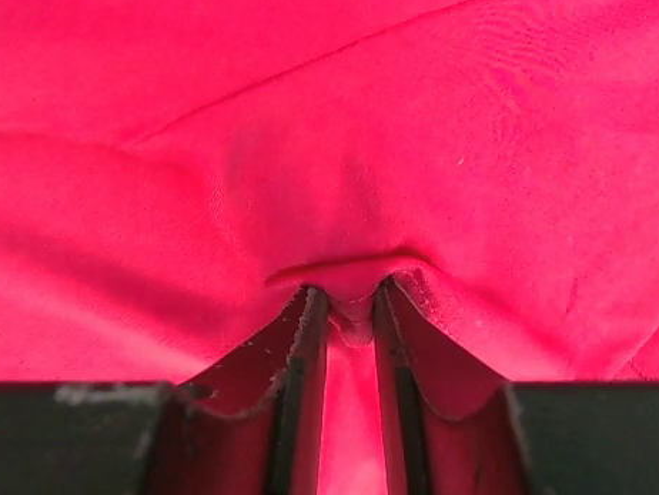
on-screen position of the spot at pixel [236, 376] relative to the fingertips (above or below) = below
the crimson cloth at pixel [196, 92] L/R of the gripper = left
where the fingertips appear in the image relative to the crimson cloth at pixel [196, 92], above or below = below
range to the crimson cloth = 122 millimeters
